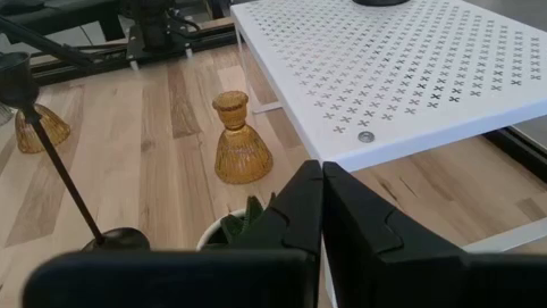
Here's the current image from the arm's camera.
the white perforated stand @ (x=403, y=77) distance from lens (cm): 26
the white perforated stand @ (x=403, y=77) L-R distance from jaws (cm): 7 to the right
